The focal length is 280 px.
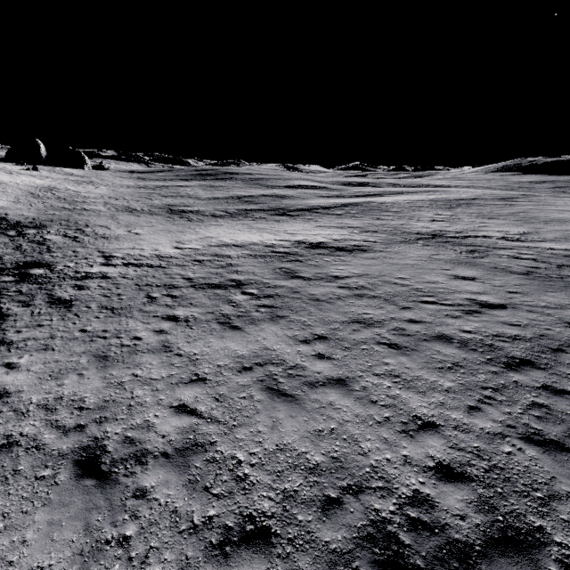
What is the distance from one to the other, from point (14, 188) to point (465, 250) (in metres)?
58.4

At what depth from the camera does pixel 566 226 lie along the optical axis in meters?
21.9

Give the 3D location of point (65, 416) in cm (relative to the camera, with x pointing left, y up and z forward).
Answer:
(528, -316, 686)

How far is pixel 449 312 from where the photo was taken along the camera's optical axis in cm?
1095

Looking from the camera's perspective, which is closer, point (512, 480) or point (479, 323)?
point (512, 480)

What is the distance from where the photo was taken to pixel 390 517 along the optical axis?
4746 millimetres

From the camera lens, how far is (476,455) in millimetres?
5676

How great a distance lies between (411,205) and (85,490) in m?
38.6

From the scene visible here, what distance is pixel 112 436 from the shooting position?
6305mm

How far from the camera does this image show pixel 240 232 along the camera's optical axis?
2761 cm

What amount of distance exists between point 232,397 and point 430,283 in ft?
35.6

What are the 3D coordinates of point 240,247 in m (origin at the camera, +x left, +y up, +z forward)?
(3.48, 2.93, 22.05)

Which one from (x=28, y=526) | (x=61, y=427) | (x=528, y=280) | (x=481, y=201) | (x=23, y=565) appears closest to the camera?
(x=23, y=565)

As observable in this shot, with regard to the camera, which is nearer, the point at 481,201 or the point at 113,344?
the point at 113,344

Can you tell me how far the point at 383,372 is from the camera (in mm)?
7984

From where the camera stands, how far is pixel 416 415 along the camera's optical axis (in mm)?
6613

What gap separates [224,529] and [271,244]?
19495 mm

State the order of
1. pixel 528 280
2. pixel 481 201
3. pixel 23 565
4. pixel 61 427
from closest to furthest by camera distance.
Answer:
pixel 23 565 → pixel 61 427 → pixel 528 280 → pixel 481 201

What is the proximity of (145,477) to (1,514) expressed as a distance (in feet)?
7.62

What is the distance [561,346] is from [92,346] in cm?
1488

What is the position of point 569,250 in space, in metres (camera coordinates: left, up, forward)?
(-16.33, 1.97, 16.36)

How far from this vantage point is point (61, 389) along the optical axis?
25.3 feet

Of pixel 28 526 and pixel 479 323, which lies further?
pixel 479 323
